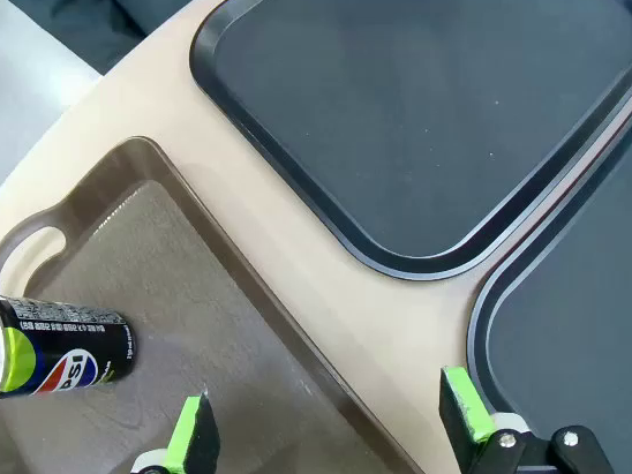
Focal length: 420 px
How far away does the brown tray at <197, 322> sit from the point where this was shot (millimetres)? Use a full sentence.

From the viewpoint of this photo, the brown tray at <197, 322> is 249mm away.

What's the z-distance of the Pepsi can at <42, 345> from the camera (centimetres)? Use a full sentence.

The Pepsi can at <42, 345> is at a depth of 16.2cm.

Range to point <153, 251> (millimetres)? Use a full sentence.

The distance between the lens and point <153, 251> is 262mm.

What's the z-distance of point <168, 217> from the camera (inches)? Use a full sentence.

The estimated depth of point <168, 217> from the camera is 10.4in.

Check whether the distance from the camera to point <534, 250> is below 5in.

No.

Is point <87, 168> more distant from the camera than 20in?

No.

